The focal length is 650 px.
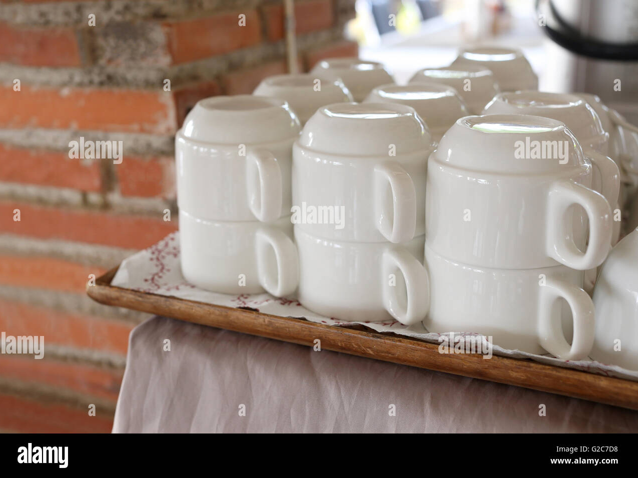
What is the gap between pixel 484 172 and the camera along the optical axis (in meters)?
0.45

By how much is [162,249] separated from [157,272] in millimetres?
38

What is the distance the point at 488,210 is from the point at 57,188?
625 mm

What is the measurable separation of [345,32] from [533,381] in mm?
826

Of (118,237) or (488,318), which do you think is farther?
(118,237)

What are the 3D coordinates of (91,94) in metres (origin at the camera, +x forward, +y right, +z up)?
(0.79, -0.28, 0.18)

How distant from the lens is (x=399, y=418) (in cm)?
49

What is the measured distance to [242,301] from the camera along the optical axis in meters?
0.58

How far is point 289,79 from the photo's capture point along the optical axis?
70cm

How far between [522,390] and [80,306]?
65cm

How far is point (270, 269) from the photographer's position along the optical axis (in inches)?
22.6

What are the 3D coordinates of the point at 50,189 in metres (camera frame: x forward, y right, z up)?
(0.87, -0.36, 0.07)

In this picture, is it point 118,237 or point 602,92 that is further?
point 602,92

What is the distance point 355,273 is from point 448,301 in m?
0.08

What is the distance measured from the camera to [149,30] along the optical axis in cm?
74

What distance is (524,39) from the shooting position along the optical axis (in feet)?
17.8

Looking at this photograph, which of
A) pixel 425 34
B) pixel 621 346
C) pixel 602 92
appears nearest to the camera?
pixel 621 346

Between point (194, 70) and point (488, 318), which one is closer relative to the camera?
point (488, 318)

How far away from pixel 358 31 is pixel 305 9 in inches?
137

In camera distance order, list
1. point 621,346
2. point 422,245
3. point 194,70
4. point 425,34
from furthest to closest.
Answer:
point 425,34
point 194,70
point 422,245
point 621,346

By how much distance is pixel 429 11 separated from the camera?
18.2 feet

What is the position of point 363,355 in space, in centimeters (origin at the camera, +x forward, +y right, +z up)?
(51, 3, -9)

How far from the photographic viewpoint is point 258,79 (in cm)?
90
